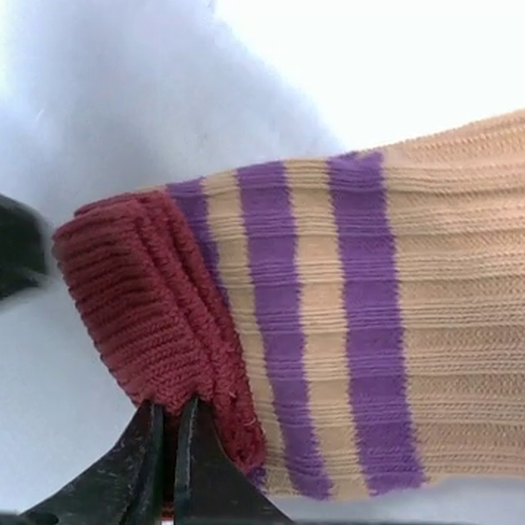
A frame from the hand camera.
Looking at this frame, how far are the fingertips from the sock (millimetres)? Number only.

62

